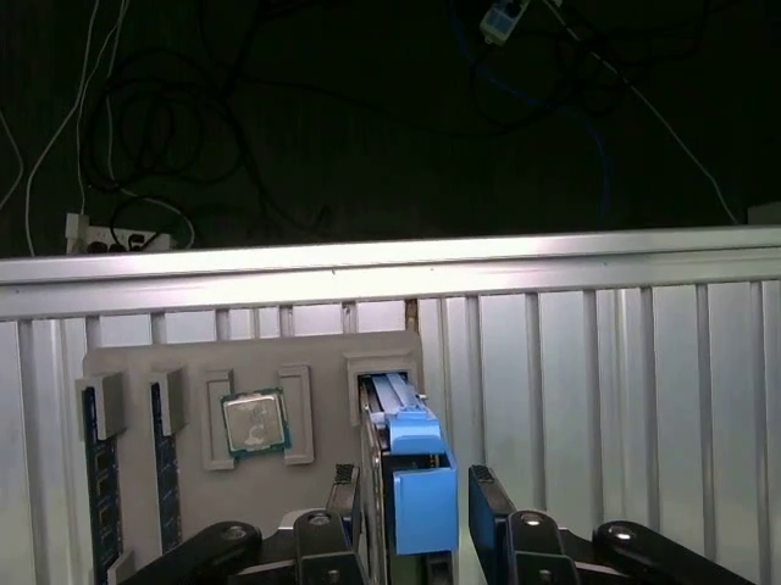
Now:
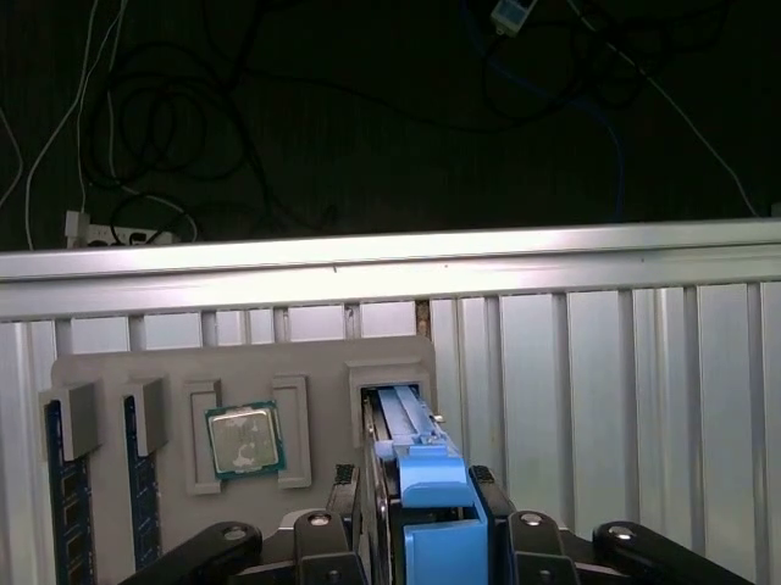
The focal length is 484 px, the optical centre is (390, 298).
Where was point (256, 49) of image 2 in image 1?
[252, 56]
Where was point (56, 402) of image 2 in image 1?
[91, 389]
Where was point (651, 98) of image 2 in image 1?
[633, 105]
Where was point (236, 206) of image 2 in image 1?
[232, 209]
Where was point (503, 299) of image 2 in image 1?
[482, 298]
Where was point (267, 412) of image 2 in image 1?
[275, 397]
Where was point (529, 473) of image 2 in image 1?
[505, 452]
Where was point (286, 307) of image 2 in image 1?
[290, 306]
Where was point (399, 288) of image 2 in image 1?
[391, 289]
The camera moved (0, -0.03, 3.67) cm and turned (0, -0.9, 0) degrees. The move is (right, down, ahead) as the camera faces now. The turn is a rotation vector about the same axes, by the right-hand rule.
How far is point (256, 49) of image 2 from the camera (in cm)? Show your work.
In image 1: (252, 56)
Lens distortion: small
With the camera's turn undone = (252, 56) rotated by (0, 0.9, 0) degrees = (260, 57)
Disparity in y = 57 - 49 = 8 px, too small to triangulate
Depth ~ 107.7 cm
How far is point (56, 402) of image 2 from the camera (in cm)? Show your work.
In image 1: (91, 389)
Lens distortion: small
With the camera's turn undone = (91, 389) rotated by (0, 0.9, 0) degrees = (101, 388)
Disparity in x = 101 - 56 = 45 px
Pixels from centre = 101 - 390 = -289 px
Depth = (focal length * move right - pixels from centre * move ahead) / disparity = (484 * 0 - (-289) * 3.67) / 45 = (0 - (-1060.63)) / 45 = 1060.63 / 45 = 23.6 cm
